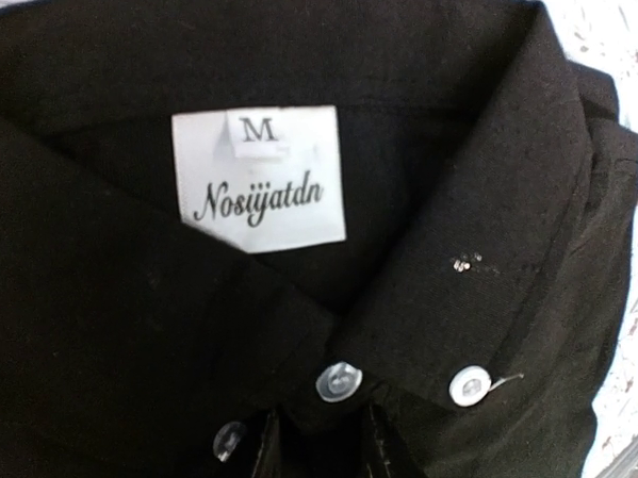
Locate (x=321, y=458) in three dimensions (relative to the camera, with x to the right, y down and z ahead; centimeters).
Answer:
(0.1, 6.5, 9.5)

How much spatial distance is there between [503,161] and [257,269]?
7.5 cm

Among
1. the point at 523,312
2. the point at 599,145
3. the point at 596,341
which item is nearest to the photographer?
the point at 523,312

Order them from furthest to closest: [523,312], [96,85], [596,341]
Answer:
[596,341] → [523,312] → [96,85]

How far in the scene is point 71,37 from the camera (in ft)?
0.22

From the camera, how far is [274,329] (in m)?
0.09

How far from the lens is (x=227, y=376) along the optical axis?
84 mm

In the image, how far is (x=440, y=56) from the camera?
9.8cm

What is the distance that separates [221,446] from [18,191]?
81 millimetres

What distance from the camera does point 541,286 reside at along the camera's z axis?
0.328 feet

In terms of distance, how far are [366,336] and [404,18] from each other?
0.09 m

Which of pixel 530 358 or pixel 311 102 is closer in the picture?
pixel 311 102

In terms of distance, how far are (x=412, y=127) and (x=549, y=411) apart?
0.16 metres

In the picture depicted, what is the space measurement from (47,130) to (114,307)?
0.148 ft

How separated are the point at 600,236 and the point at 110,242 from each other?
0.19 metres

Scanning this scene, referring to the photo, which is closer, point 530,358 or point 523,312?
point 523,312

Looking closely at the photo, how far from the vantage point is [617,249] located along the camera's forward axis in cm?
14.9

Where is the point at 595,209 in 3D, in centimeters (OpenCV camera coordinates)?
(12.1, -1.3, 12.6)

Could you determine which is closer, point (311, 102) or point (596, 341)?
point (311, 102)

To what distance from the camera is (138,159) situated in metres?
0.08

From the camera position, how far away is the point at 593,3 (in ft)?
0.42

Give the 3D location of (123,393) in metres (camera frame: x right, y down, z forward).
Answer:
(-0.048, 0.038, 0.075)

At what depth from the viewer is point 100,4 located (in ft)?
0.22
